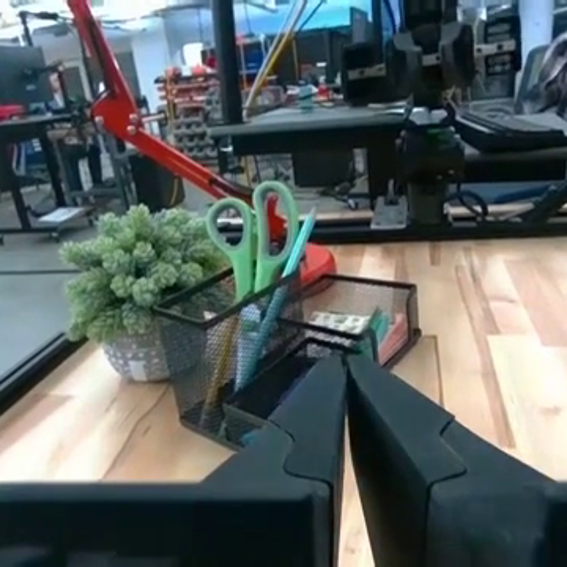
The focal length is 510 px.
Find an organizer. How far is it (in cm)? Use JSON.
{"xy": [210, 325], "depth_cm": 33.8}
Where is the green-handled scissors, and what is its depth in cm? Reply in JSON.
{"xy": [259, 265], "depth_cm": 39.5}
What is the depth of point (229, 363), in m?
0.360
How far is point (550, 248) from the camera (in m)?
0.608
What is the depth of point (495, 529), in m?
0.043
